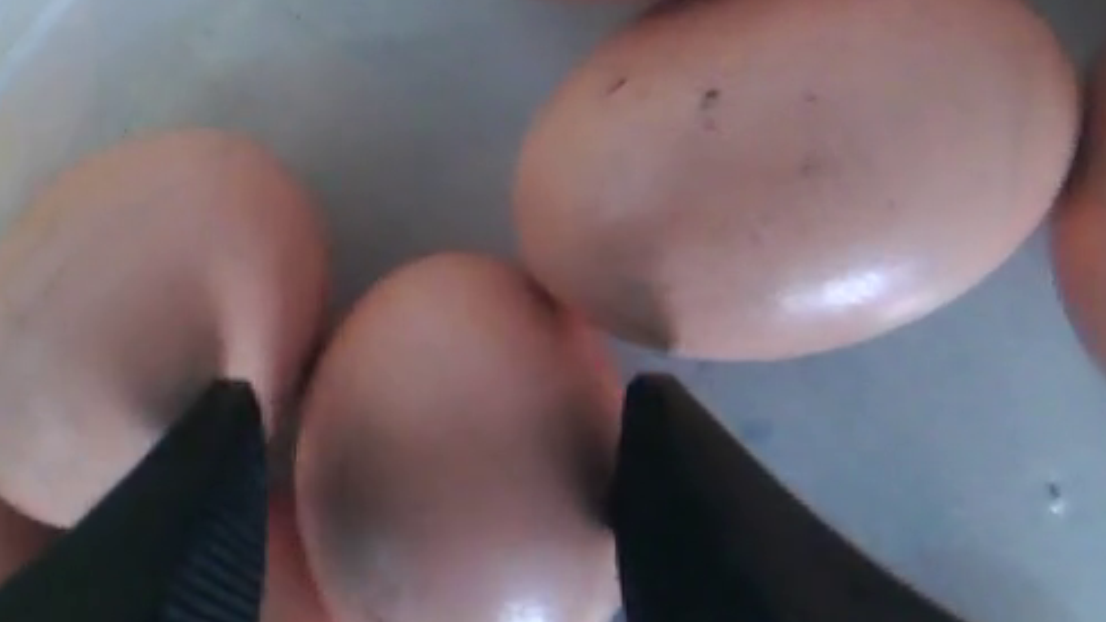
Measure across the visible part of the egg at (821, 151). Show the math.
Actual span ≈ 5.6 cm
Endpoints: (529, 264), (1065, 58)
Apparent span = √((1065 - 529)² + (264 - 58)²) = 574 px
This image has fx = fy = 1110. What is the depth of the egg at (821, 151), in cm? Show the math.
Distance from the camera = focal length × actual span / apparent span = 1110 × 5.6 / 574 = 10.8 cm
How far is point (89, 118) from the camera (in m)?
0.166
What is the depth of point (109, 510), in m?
0.091
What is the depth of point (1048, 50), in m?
0.106
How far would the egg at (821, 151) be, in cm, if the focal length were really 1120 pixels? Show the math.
Distance from the camera = focal length × actual span / apparent span = 1120 × 5.6 / 574 = 10.9 cm
